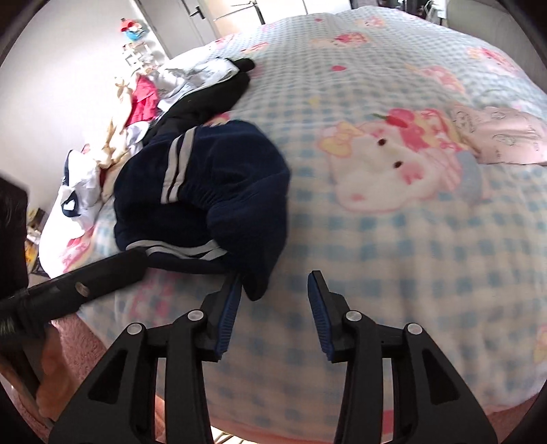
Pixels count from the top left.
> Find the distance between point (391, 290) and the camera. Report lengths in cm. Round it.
around 13 cm
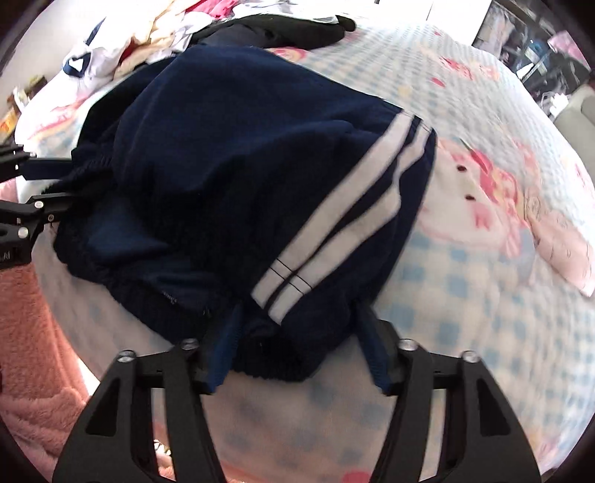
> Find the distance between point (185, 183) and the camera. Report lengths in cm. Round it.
around 10 cm
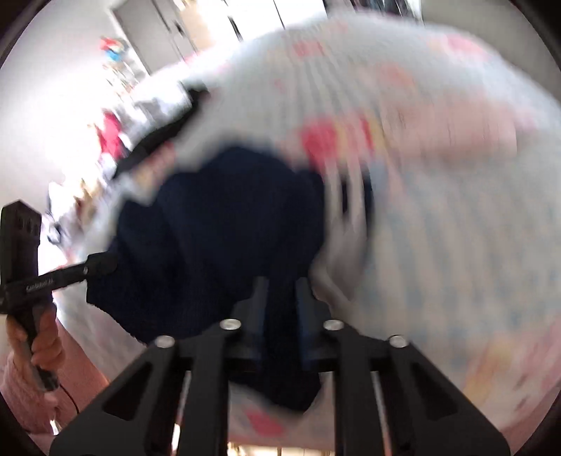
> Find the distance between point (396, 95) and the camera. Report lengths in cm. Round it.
around 31 cm
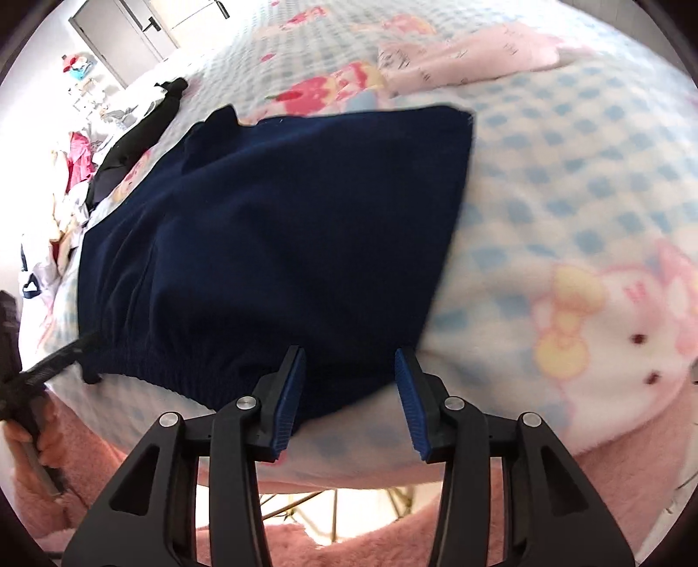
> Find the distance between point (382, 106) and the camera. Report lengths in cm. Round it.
around 19 cm
